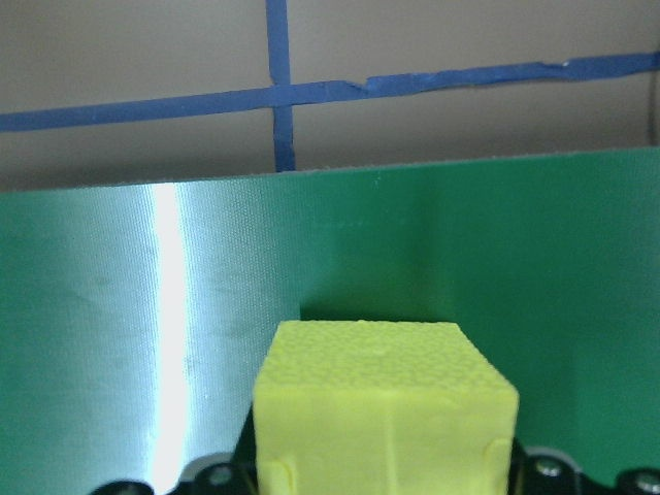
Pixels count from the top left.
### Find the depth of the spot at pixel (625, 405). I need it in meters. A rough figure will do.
0.16 meters.

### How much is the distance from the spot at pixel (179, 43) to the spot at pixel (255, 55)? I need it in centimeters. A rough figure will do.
4 centimeters.

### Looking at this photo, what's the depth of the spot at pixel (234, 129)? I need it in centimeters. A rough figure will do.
24 centimeters.

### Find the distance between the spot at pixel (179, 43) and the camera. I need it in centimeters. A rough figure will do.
24 centimeters.

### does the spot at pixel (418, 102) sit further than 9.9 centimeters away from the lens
Yes.

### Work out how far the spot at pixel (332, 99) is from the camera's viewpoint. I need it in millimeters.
231 millimeters.

